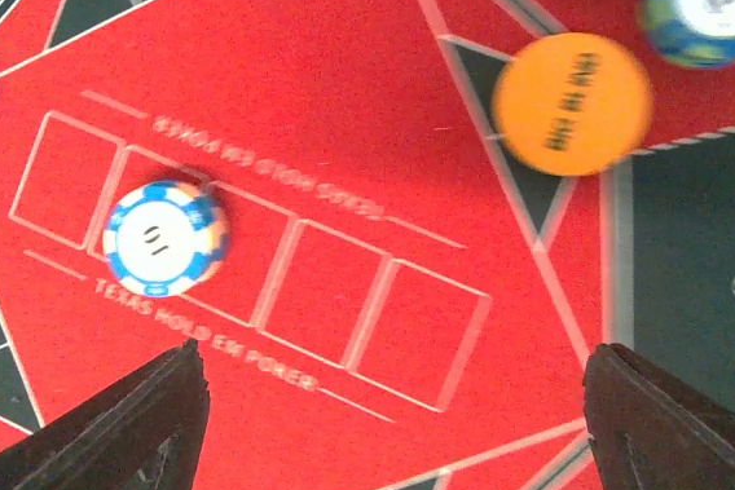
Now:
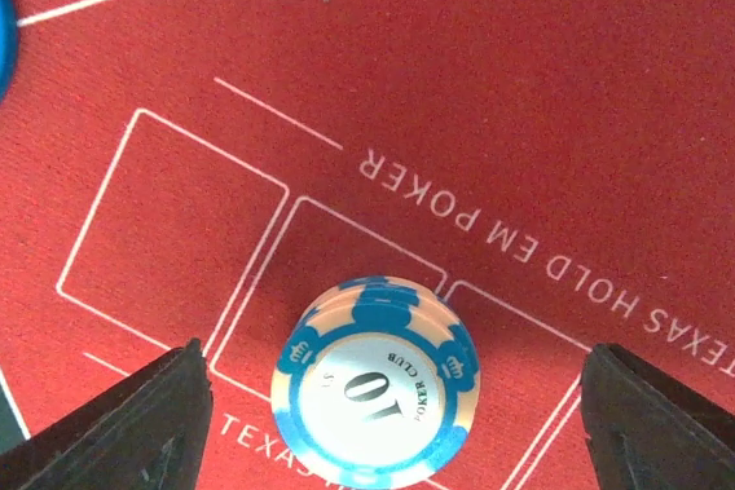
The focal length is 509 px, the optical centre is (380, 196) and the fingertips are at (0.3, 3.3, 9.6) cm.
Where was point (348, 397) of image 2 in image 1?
[143, 241]
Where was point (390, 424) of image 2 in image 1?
[165, 256]
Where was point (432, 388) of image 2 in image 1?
[183, 230]
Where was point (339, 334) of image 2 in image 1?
[134, 205]
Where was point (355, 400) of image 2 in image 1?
[146, 242]
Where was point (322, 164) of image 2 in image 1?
[136, 127]
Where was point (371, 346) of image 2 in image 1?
[150, 210]
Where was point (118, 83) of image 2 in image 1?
[37, 100]
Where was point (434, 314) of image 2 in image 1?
[186, 191]
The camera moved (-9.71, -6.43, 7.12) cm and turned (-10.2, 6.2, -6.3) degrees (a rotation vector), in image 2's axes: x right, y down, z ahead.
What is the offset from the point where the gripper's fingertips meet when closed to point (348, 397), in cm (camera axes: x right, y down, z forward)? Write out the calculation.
In image 1: (143, 241)
Lens distortion: small
Without the rotation = (143, 241) rotated by (10.2, -6.2, 6.3) degrees = (72, 119)
Disparity in y = 119 - 397 = -278 px
Pixels from centre = 119 - 196 = -77 px
Depth = (focal length · move down - pixels from centre · move ahead) / disparity = (509 · (-6.43) - (-77) · 7.12) / (-278) = (-3272.87 - (-548.24)) / (-278) = -2724.63 / (-278) = 9.8 cm
Right of the camera = (x - centre x) · depth / focal length = (348 - 380) · 9.8 / 509 = -0.6 cm
Down from the camera = (y - centre y) · depth / focal length = (397 - 196) · 9.8 / 509 = 3.9 cm
From the fingertips = (right, down, depth) - fingertips = (-0.6, 3.9, 9.8) - (0.3, 3.3, 9.6) = (-0.9, 0.6, 0.2) cm
Is that point where the fingertips would close? yes
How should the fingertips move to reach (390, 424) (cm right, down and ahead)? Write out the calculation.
In image 1: (165, 256)
Lens distortion: small
Without the rotation = (165, 256) rotated by (10.2, -6.2, 6.3) degrees = (96, 138)
Disparity in x = 96 - 390 = -294 px
Pixels from centre = 96 - 380 = -284 px
Depth = (focal length · move right - pixels from centre · move ahead) / disparity = (509 · (-9.71) - (-284) · 7.12) / (-294) = (-4942.39 - (-2022.08)) / (-294) = -2920.31 / (-294) = 9.9 cm
Right of the camera = (x - centre x) · depth / focal length = (390 - 380) · 9.9 / 509 = 0.2 cm
Down from the camera = (y - centre y) · depth / focal length = (424 - 196) · 9.9 / 509 = 4.4 cm
From the fingertips = (right, down, depth) - fingertips = (0.2, 4.4, 9.9) - (0.3, 3.3, 9.6) = (-0.1, 1.1, 0.3) cm
Is that point where the fingertips would close? maybe
